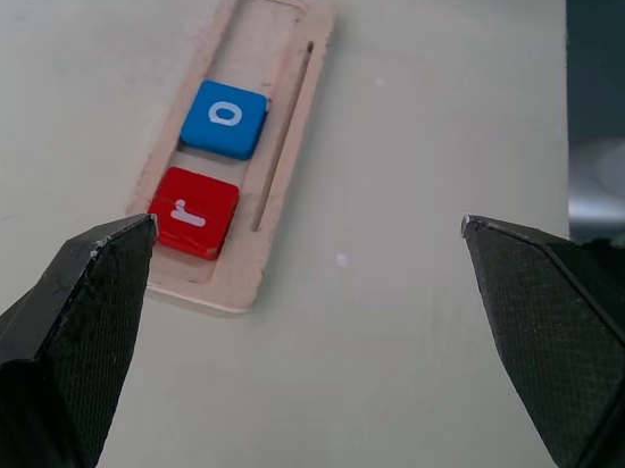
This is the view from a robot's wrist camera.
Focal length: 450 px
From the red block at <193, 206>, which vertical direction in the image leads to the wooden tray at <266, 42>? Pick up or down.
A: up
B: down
A
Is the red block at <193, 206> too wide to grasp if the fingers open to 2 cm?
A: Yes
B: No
A
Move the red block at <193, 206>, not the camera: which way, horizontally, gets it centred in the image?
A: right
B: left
A
